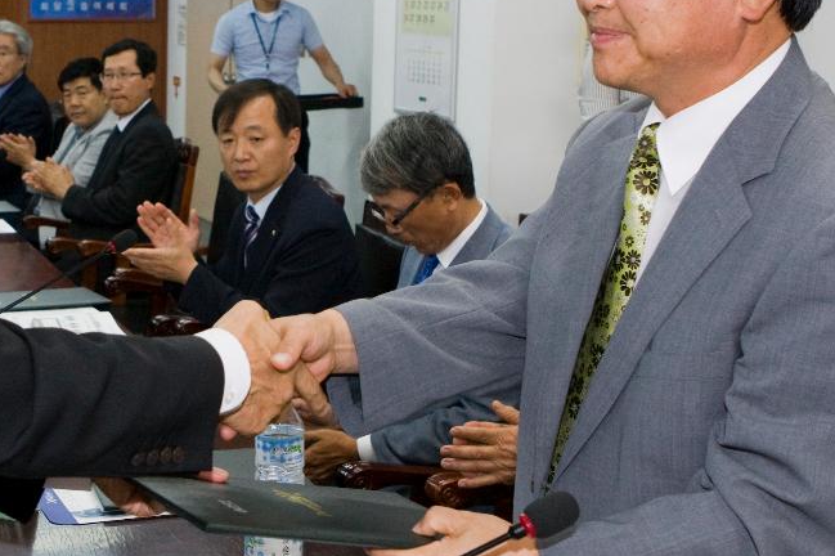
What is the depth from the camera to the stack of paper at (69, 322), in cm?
323.8
